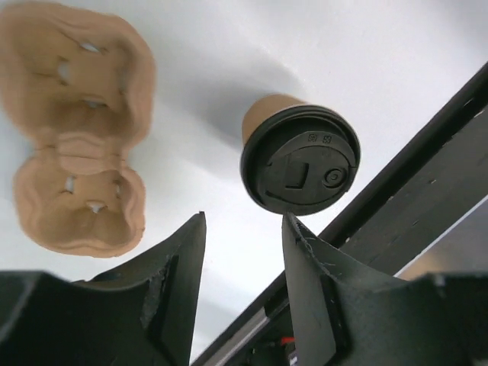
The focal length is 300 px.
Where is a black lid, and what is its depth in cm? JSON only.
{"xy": [300, 158], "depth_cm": 20.1}
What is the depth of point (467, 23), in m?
0.284
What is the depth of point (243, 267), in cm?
39.7
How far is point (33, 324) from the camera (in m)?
0.035
